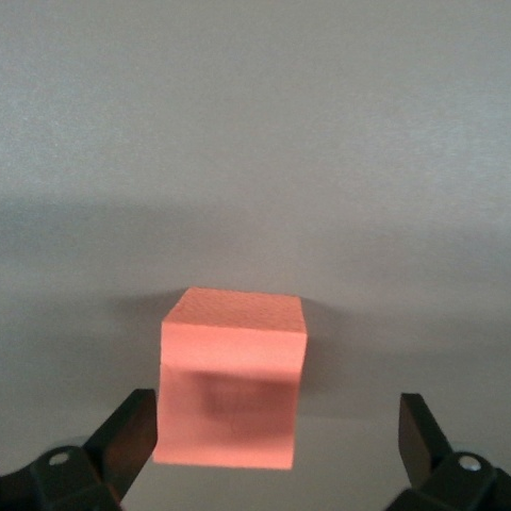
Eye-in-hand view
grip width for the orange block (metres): 0.055
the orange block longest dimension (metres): 0.080
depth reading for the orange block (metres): 0.162
